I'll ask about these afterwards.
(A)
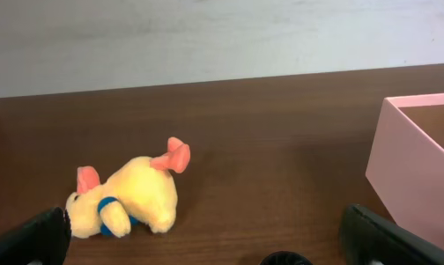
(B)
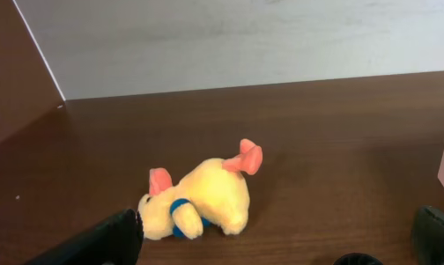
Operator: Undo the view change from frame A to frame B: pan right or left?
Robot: Right.
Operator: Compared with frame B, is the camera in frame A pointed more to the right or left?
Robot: Right.
